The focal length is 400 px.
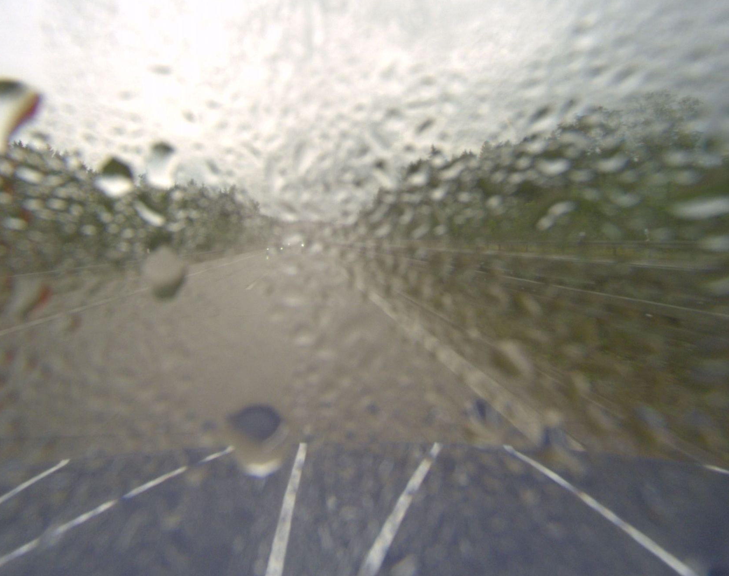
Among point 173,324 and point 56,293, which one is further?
point 56,293

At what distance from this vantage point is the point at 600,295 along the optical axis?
19.6ft

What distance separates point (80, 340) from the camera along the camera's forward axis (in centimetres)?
615

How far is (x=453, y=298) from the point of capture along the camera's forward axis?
398 inches

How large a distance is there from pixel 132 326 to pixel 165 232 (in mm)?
26778

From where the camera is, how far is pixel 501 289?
7.30 metres

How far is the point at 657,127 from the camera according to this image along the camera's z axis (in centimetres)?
7710

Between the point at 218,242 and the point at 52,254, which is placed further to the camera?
the point at 218,242

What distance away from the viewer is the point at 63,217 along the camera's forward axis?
1857 centimetres

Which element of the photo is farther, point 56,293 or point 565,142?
point 565,142

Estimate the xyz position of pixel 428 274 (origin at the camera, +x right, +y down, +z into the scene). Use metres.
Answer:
(1.65, -0.42, 11.36)

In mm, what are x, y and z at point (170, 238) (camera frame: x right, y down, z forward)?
(-17202, -4269, 32736)

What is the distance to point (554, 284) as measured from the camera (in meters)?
6.97

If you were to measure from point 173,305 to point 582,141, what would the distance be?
284ft

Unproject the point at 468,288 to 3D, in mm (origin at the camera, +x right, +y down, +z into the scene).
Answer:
(2051, -23, 8702)

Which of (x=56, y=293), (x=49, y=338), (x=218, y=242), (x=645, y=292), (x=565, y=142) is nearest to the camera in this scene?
(x=645, y=292)

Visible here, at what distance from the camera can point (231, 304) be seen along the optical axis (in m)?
10.3

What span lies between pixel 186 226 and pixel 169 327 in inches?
1340

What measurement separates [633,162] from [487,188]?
35428mm

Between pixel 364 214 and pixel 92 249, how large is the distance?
75.7 feet

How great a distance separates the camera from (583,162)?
84398 millimetres

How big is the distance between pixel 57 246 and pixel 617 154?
91045 mm

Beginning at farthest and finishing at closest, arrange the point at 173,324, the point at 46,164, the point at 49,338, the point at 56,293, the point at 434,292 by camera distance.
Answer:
1. the point at 46,164
2. the point at 56,293
3. the point at 434,292
4. the point at 173,324
5. the point at 49,338
